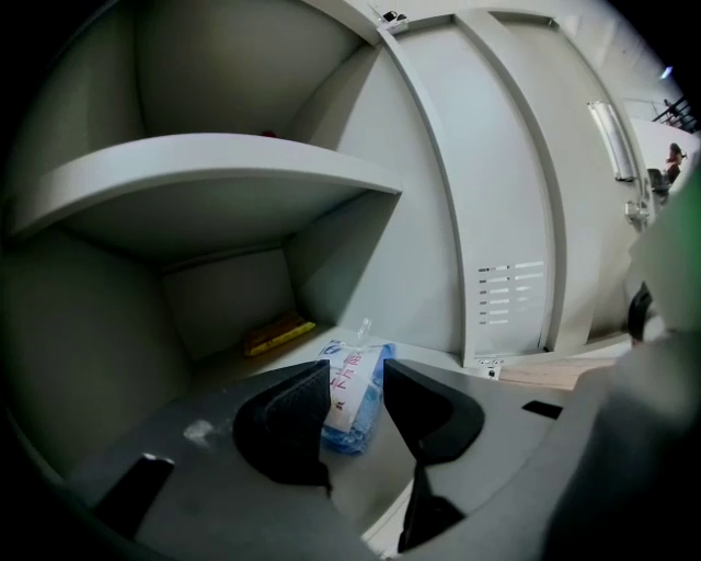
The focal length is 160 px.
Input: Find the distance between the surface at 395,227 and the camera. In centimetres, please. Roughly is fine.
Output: 18
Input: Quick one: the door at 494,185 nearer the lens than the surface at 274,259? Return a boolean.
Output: true
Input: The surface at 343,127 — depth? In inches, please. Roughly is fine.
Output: 7
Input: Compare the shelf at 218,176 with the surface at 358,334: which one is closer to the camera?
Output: shelf at 218,176
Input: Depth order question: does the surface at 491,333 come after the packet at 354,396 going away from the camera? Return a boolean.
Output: true
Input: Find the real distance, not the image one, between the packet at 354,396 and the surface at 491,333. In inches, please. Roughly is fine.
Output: 6
